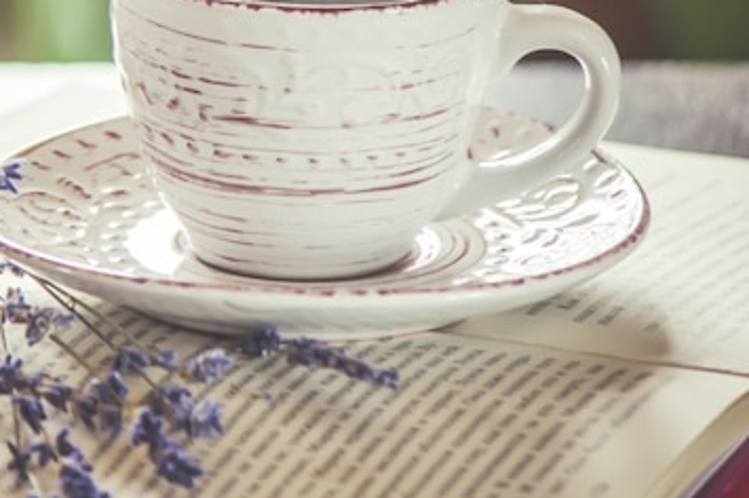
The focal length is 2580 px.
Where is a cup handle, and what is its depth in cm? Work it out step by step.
Location: (572, 131)
Endpoints: (477, 209), (587, 20)
Size in the image = √((587 - 477)² + (209 - 20)²) = 219 px
True size ≈ 5.0 cm
Depth = focal length · true size / size in the image = 2580 · 5.0 / 219 = 58.9 cm
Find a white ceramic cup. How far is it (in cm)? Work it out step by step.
Location: (332, 85)
Endpoints: (117, 64), (615, 110)
Size in the image = √((615 - 117)² + (110 - 64)²) = 500 px
True size ≈ 11.0 cm
Depth = focal length · true size / size in the image = 2580 · 11.0 / 500 = 56.8 cm
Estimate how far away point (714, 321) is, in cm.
56.6
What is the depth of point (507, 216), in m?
0.615
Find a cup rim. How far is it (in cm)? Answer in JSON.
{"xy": [281, 5], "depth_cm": 55.4}
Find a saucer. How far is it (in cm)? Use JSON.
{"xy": [435, 285], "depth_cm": 55.6}
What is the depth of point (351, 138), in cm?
55.8
